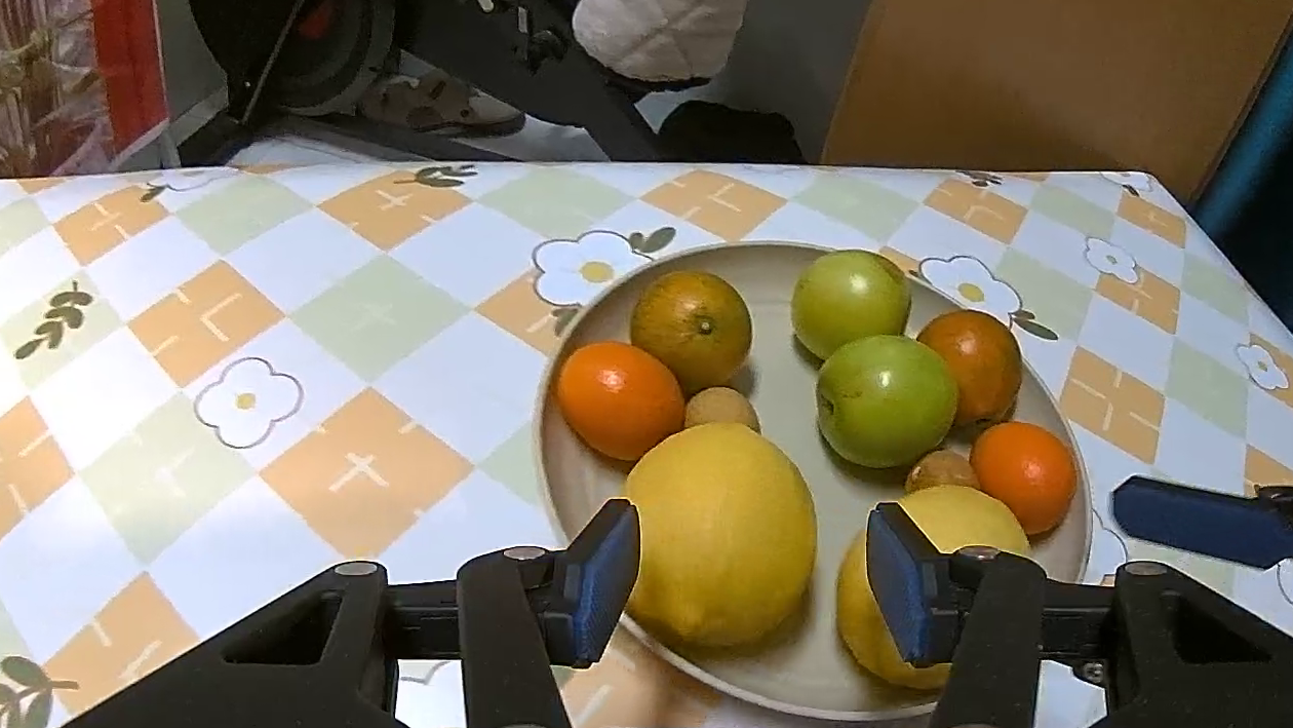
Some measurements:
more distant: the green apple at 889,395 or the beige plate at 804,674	the green apple
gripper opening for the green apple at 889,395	4.7 centimetres
